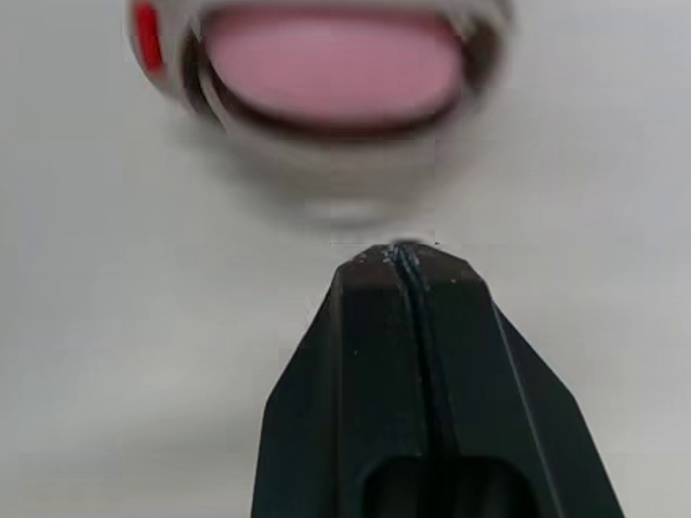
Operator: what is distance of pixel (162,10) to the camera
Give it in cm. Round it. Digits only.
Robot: 11
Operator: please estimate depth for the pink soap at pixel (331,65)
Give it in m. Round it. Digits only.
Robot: 0.12
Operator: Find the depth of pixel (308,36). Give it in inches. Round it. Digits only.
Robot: 4
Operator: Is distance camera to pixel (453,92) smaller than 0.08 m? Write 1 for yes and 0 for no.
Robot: 0
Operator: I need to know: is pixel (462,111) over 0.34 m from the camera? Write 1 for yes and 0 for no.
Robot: 0
